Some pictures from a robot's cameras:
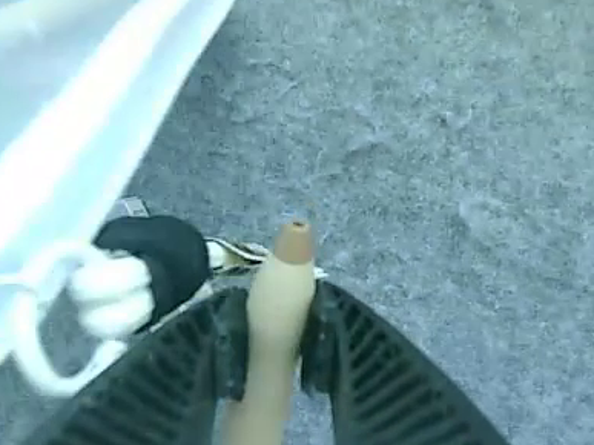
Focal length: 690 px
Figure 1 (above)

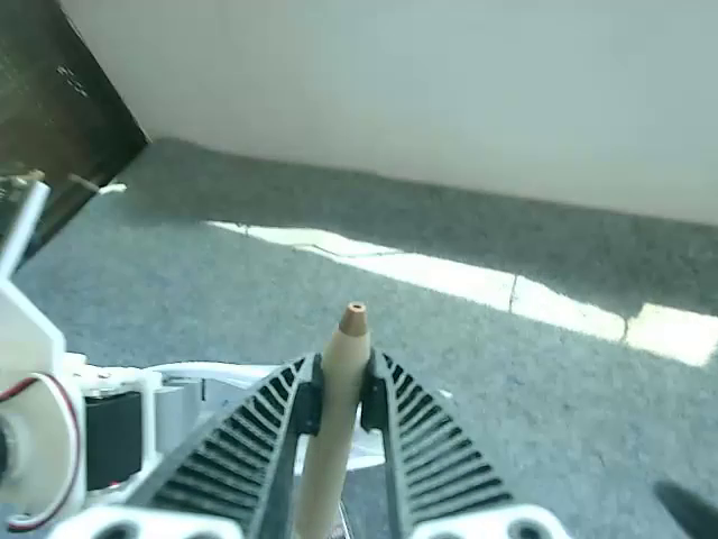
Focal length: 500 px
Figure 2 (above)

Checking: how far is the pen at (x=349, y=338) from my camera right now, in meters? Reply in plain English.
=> It's about 0.128 metres away.
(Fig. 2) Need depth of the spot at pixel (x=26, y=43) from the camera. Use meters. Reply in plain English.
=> About 0.614 metres from the camera.
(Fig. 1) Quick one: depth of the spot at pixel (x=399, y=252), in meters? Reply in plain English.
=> The depth is 0.273 metres.
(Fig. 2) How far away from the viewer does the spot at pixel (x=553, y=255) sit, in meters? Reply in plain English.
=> Maybe 0.484 metres.
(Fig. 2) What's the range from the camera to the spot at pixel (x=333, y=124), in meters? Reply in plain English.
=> Approximately 0.581 metres.
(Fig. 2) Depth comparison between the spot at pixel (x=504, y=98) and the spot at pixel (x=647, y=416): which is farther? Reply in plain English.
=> My answer is the spot at pixel (x=504, y=98).
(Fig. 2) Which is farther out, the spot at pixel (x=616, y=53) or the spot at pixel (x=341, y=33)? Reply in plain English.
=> The spot at pixel (x=341, y=33) sits farther back.
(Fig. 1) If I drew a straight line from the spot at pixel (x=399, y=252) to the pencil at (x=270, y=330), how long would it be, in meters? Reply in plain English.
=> 0.151 metres or so.
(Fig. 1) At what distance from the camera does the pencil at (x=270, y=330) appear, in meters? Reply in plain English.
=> Close to 0.129 metres.
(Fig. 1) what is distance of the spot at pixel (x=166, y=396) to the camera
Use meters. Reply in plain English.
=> 0.102 metres, roughly.
